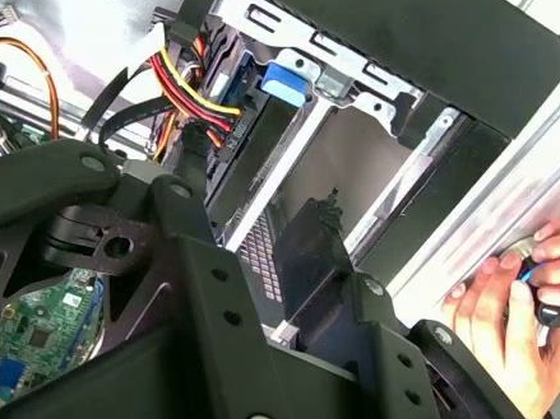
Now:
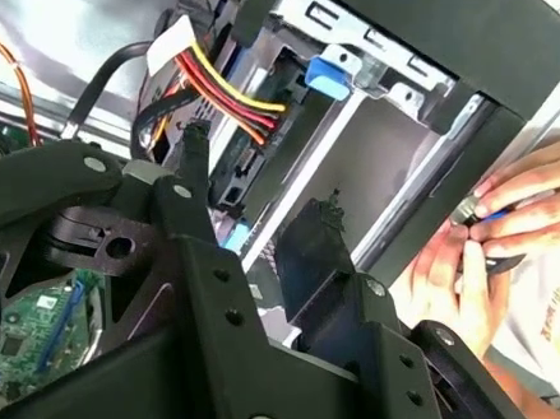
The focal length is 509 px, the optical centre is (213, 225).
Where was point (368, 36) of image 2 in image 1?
[314, 40]
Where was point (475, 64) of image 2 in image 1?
[443, 74]
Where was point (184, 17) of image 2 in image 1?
[158, 25]
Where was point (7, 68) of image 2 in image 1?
[40, 75]
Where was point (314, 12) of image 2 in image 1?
[254, 14]
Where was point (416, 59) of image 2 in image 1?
[373, 66]
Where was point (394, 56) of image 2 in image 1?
[347, 62]
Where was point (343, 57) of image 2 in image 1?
[299, 63]
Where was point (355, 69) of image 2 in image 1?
[313, 75]
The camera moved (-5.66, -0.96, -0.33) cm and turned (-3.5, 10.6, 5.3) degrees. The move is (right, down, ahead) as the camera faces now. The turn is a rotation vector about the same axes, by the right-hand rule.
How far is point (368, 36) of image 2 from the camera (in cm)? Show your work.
Same point in image 1: (314, 40)
Lens distortion: small
With the camera's turn undone = (314, 40) rotated by (3.5, -10.6, -5.3) degrees = (201, 3)
Disparity in x = 201 - 368 = -167 px
Pixels from centre = 201 - 213 = -12 px
Depth = (focal length × move right - pixels from centre × move ahead) / disparity = (509 × (-5.66) - (-12) × (-0.33)) / (-167) = (-2880.94 - 3.96) / (-167) = -2884.9 / (-167) = 17.3 cm
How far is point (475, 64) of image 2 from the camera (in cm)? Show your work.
Same point in image 1: (443, 74)
Lens distortion: small
With the camera's turn undone = (443, 74) rotated by (3.5, -10.6, -5.3) degrees = (325, 34)
Disparity in x = 325 - 475 = -150 px
Pixels from centre = 325 - 213 = 112 px
Depth = (focal length × move right - pixels from centre × move ahead) / disparity = (509 × (-5.66) - 112 × (-0.33)) / (-150) = (-2880.94 - (-36.96)) / (-150) = -2843.98 / (-150) = 19.0 cm
